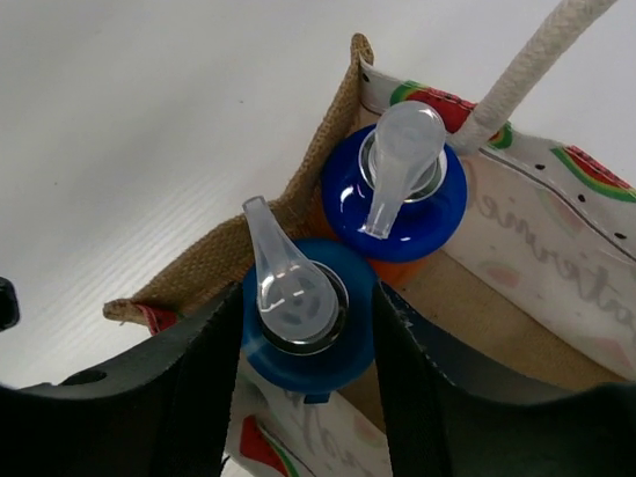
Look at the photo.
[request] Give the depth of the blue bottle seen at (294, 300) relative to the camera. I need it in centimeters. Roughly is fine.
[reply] Relative to the camera, the blue bottle seen at (294, 300) sits at a depth of 12 centimetres.
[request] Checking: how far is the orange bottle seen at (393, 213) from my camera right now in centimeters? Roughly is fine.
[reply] The distance from the camera to the orange bottle seen at (393, 213) is 12 centimetres.
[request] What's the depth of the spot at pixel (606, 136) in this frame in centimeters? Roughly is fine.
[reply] From the lens, the spot at pixel (606, 136) is about 31 centimetres away.
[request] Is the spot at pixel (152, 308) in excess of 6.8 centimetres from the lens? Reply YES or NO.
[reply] YES
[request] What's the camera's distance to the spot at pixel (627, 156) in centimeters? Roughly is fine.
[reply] From the viewpoint of this photo, the spot at pixel (627, 156) is 31 centimetres away.
